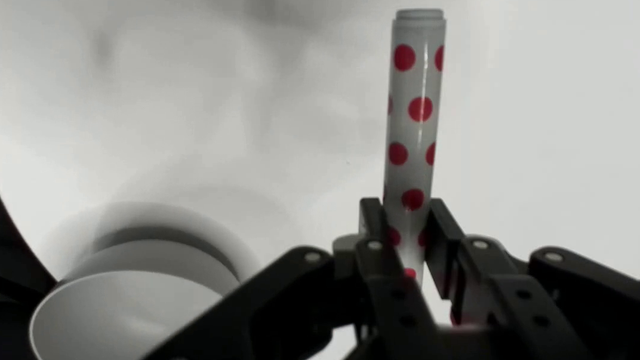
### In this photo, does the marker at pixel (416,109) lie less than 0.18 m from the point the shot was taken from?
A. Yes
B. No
A.

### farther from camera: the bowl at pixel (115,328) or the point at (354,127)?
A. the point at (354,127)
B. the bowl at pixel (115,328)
B.

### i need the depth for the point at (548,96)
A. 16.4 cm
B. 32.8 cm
B.

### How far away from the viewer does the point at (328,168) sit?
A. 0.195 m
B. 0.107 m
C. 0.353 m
C.

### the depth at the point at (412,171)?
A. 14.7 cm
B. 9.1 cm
A.

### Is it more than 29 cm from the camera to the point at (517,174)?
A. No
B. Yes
B.

